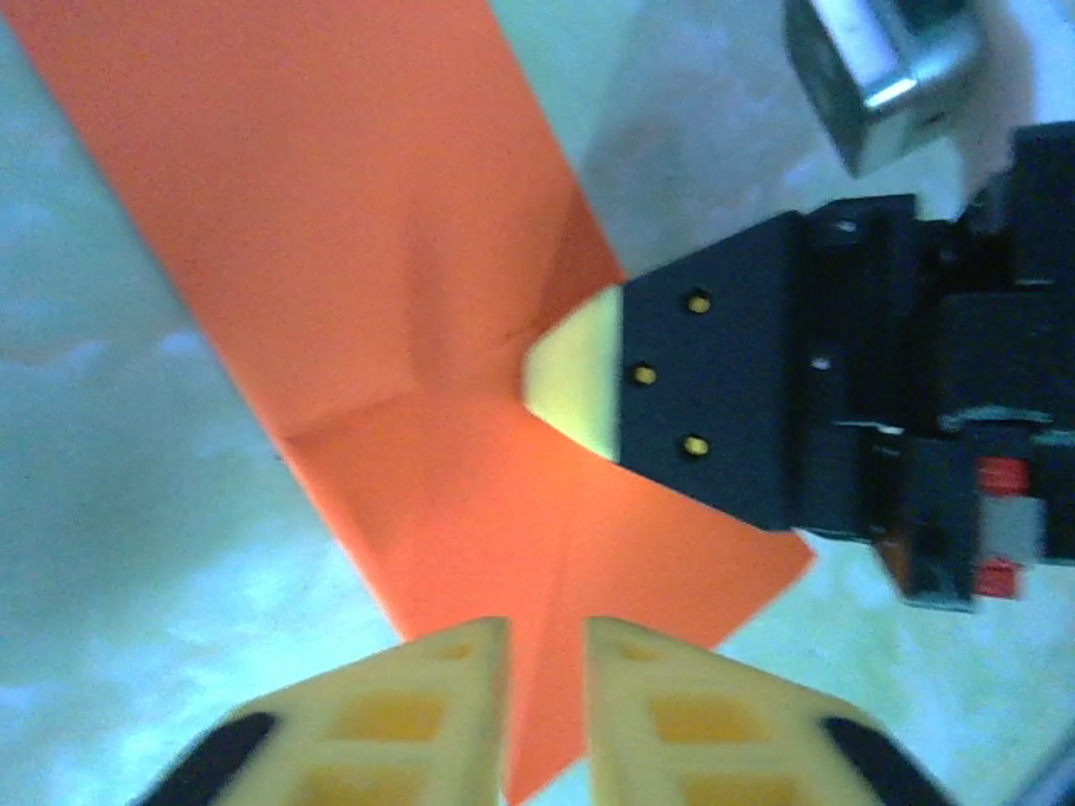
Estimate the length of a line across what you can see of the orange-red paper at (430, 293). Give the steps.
Actual size ≈ 9.7 cm
Endpoints: (252, 407), (582, 197)
Size in the image = √((582 − 252)² + (407 − 197)²) = 391 px
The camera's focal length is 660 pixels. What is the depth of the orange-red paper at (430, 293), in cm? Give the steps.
Distance from the camera = focal length × actual size / size in the image = 660 × 9.7 / 391 = 16.4 cm
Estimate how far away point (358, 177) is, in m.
0.151
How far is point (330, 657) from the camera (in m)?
0.147
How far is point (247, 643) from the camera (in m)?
0.140
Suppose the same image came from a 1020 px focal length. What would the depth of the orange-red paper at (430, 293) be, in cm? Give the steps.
Distance from the camera = focal length × actual size / size in the image = 1020 × 9.7 / 391 = 25.3 cm
